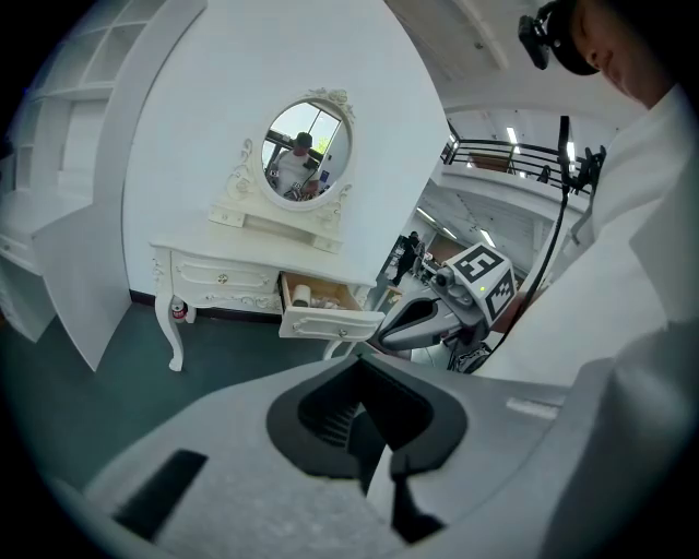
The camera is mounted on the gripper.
Prompt: From the viewpoint of this shot, is pixel (256,369) under 2 m away? (Y/N)
Response: Y

Prompt: How far is pixel (435,200) from where the picture was taken, in m?
Response: 4.189

Prompt: From where the camera is, is pixel (339,241) the more distant one compared to pixel (437,252)? (Y/N)
Response: N

Prompt: What's the distance to pixel (247,284) from the camera position, in m?
Response: 0.585

Prompt: Work out how far pixel (435,200) is from pixel (256,369). Give it in m.
Response: 5.291

Prompt: From the camera, how far is pixel (233,168), in m?
Response: 0.623

Prompt: Distance of pixel (379,316) from the lens, in m?
Response: 0.664

